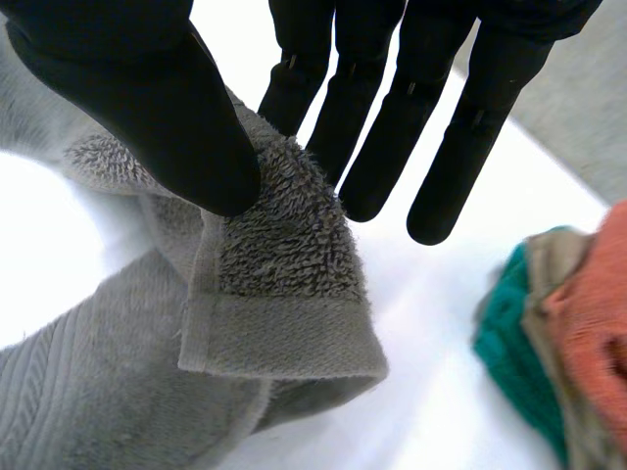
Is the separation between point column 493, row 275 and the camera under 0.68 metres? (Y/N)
Y
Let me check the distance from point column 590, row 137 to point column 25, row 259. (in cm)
Looks like 66 centimetres.
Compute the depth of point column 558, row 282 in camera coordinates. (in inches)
The camera is 10 inches from point column 558, row 282.
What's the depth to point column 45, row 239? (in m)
0.21 metres.
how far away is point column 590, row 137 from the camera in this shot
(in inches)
About 21 inches.
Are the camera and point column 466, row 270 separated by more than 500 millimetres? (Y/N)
N
